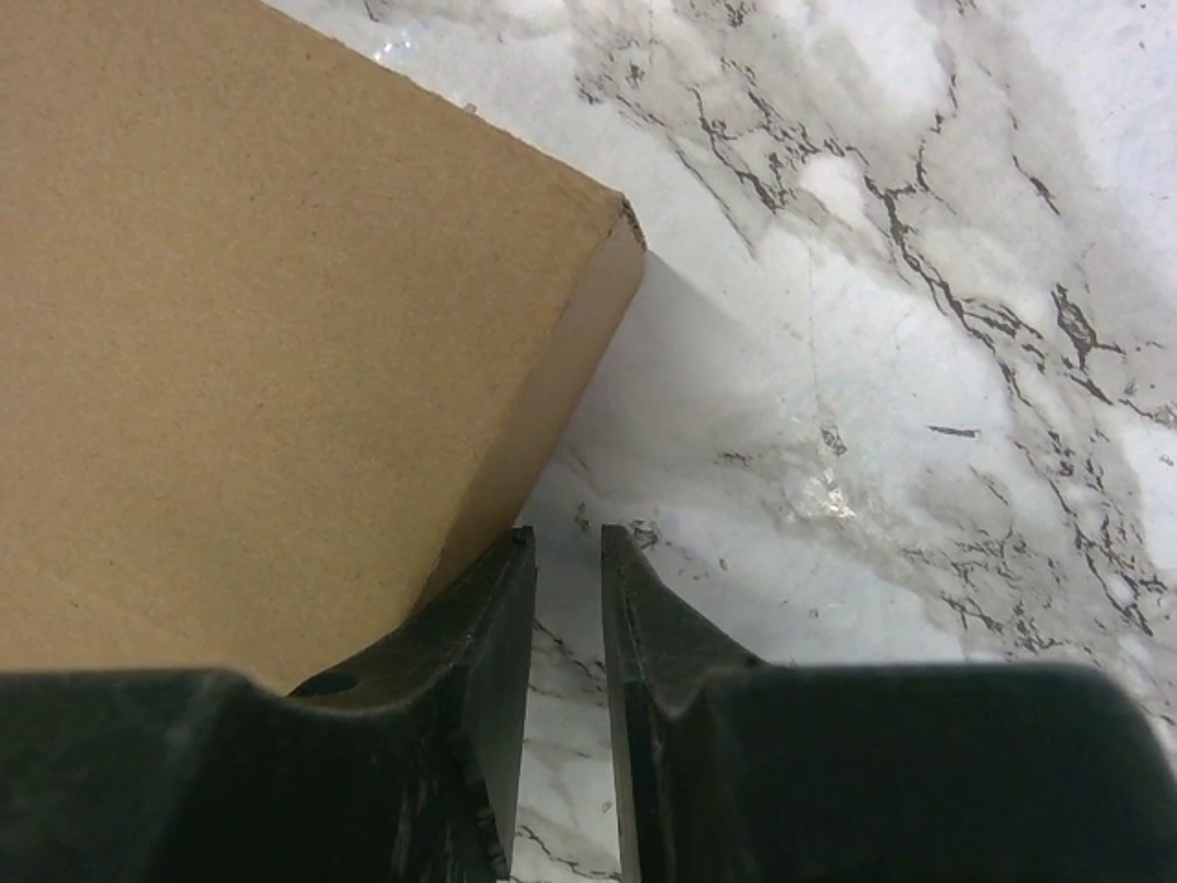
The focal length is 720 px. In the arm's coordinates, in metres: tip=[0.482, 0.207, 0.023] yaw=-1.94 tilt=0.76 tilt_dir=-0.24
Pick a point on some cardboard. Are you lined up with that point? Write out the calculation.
Cardboard: at (313, 311)
Where the gripper would land if it went straight down: (569, 536)
Error right in the picture: about -0.026 m
Error up in the picture: about 0.044 m
Picture right, in the arm's axes = (cos(yaw), sin(yaw)) = (cos(-1.94), sin(-1.94)) = (-0.361, -0.933)
Picture up, in the arm's axes = (-sin(yaw), cos(yaw)) = (0.933, -0.361)
Move = error right * picture right + error up * picture up = -0.026 * (-0.361, -0.933) + 0.044 * (0.933, -0.361) = (0.050, 0.008) m
Goal = tip + move = (0.482, 0.207) + (0.050, 0.008) = (0.532, 0.215) m
Length of the move = sqrt(0.050^2 + 0.008^2) = 0.051 m
Lined up (within 0.02 m)? 0.051 >= 0.02, so no
